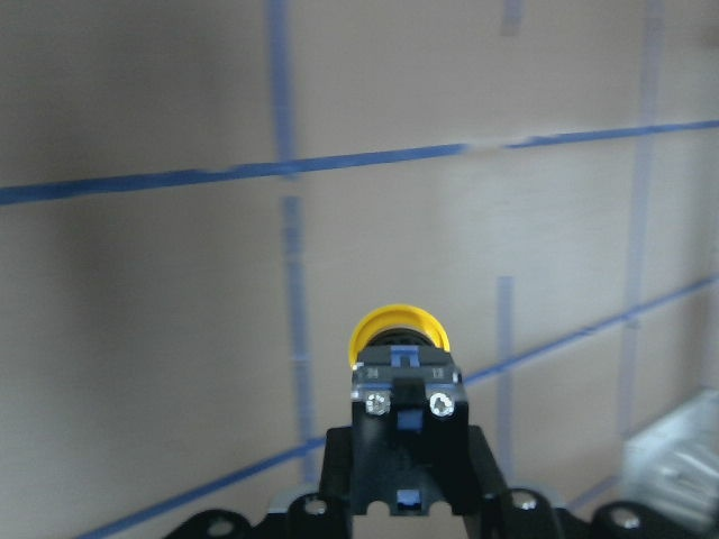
1. Estimate the distance from the camera to pixel 74,268. Give it in cm.
31.4 centimeters
2. distance from camera to pixel 617,417 in cm?
58.4 centimeters
3. Depth comparison between pixel 357,483 and pixel 653,128: which is farther?
pixel 653,128
4. What is the distance between the camera and pixel 380,139 in cm?
39.2 centimeters
5. how much deeper in the frame is pixel 593,430 than pixel 257,124
Give it in cm.
21.9 centimeters
